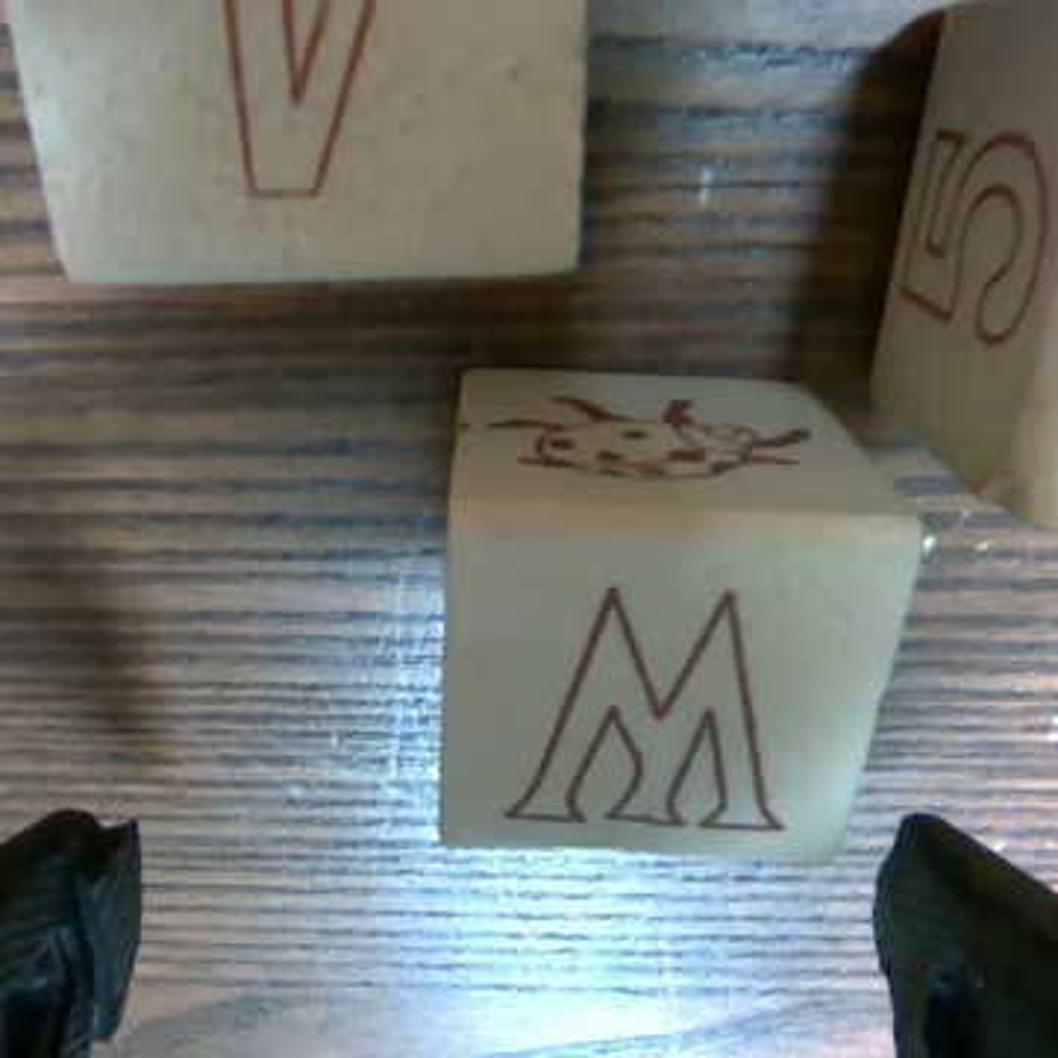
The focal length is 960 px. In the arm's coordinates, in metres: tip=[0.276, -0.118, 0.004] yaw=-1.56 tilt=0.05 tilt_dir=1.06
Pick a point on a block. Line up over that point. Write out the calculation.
Block: at (689, 533)
Spot straight below the gripper: (471, 775)
Gap right in the image: about 0.014 m
Gap up in the image: about 0.045 m
Image right, in the arm's axes = (cos(yaw), sin(yaw)) = (cos(-1.56), sin(-1.56)) = (0.011, -1.000)
Image up, in the arm's axes = (-sin(yaw), cos(yaw)) = (1.000, 0.011)
Move = gap right * image right + gap up * image up = 0.014 * (0.011, -1.000) + 0.045 * (1.000, 0.011) = (0.045, -0.014) m
Target = tip + move = (0.276, -0.118) + (0.045, -0.014) = (0.321, -0.132) m
Distance to move = sqrt(0.045^2 + (-0.014)^2) = 0.047 m
Lined up before moving (within 0.02 m)? 0.047 >= 0.02, so no
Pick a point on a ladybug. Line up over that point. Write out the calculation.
Ladybug: at (650, 451)
Spot straight below the gripper: (471, 775)
Gap right in the image: about 0.013 m
Gap up in the image: about 0.046 m
Image right, in the arm's axes = (cos(yaw), sin(yaw)) = (cos(-1.56), sin(-1.56)) = (0.011, -1.000)
Image up, in the arm's axes = (-sin(yaw), cos(yaw)) = (1.000, 0.011)
Move = gap right * image right + gap up * image up = 0.013 * (0.011, -1.000) + 0.046 * (1.000, 0.011) = (0.046, -0.012) m
Target = tip + move = (0.276, -0.118) + (0.046, -0.012) = (0.322, -0.130) m
Distance to move = sqrt(0.046^2 + (-0.012)^2) = 0.048 m
Lined up before moving (within 0.02 m)? 0.048 >= 0.02, so no
